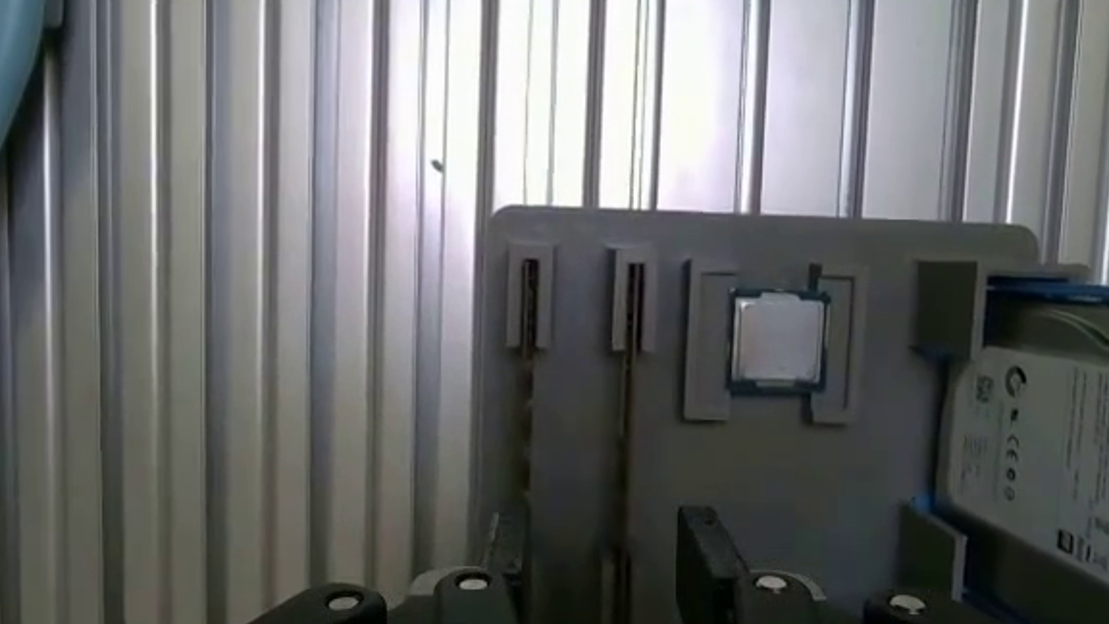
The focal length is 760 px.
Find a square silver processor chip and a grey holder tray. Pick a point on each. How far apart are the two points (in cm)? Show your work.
Square silver processor chip: pixel (774, 339), depth ≈ 27.1 cm
Grey holder tray: pixel (574, 426), depth ≈ 28.2 cm
Difference in the image plane ≈ 7.8 cm
Depth difference = 28.2 - 27.1 = 1.1 cm
Straight-line distance = √(difference in the image plane² + depth difference²) = √(7.8² + 1.1²) = 7.9 cm
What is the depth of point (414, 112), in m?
0.28
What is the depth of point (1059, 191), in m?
0.29
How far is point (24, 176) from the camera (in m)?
0.28
